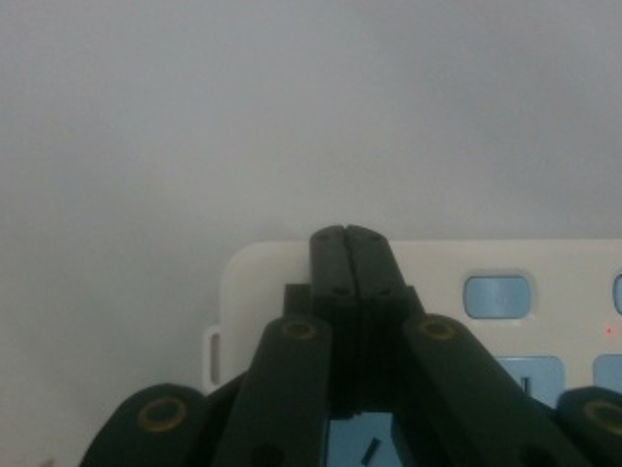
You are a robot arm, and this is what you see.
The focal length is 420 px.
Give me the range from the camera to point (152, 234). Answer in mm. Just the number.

141

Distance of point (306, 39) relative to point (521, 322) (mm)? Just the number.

115

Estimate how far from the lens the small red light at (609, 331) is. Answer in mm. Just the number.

116

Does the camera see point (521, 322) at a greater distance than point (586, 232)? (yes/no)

no

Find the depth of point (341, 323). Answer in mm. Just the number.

78

